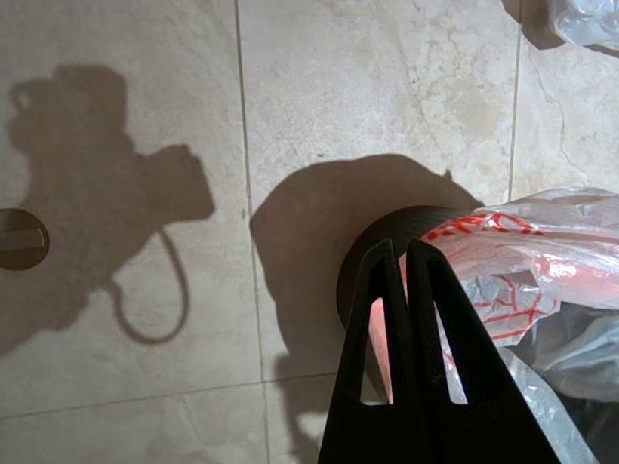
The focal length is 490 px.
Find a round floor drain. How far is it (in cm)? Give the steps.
Pixel: (10, 236)
Edges: (12, 208), (12, 269)
Apparent span = 269 - 208 = 61 px
Actual span ≈ 5.8 cm
Depth = focal length * actual span / apparent span = 490 * 5.8 / 61 = 46.6 cm
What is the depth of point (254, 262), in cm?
52.7
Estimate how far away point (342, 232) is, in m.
0.544
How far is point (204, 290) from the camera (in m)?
0.521
